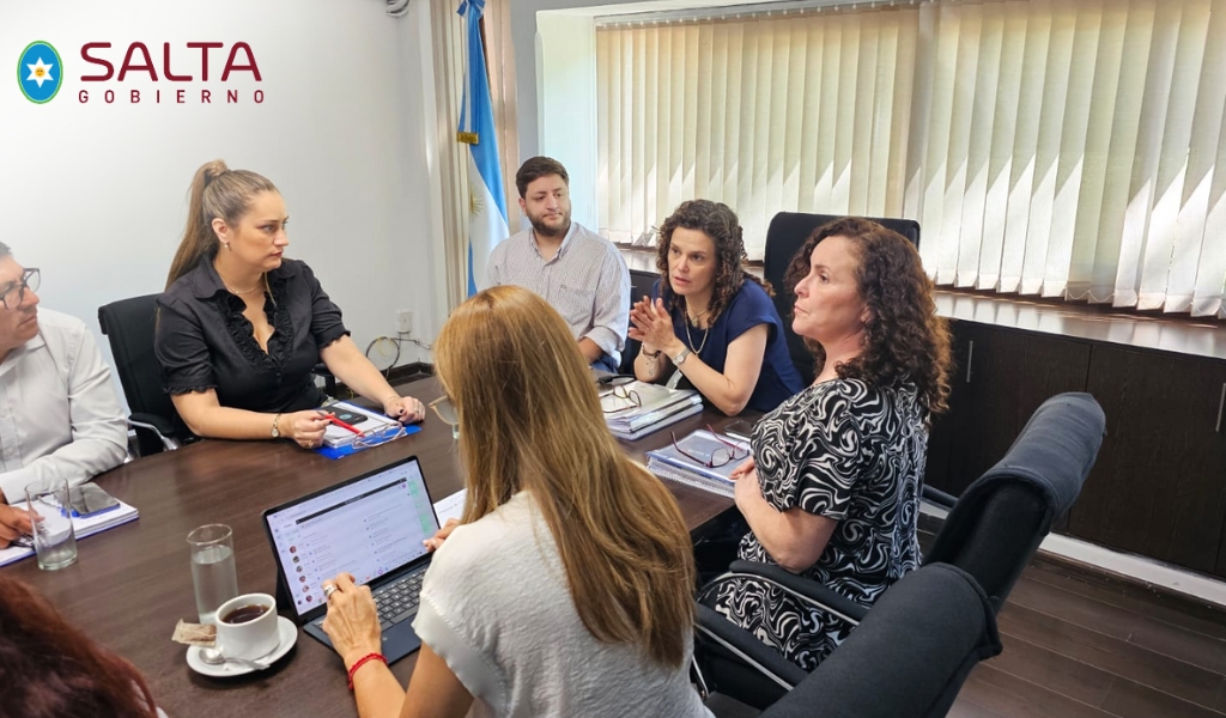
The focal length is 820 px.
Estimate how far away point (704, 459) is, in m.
1.86
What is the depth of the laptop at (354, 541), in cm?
133.6
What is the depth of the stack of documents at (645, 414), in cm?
218.4
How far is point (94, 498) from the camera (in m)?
1.61
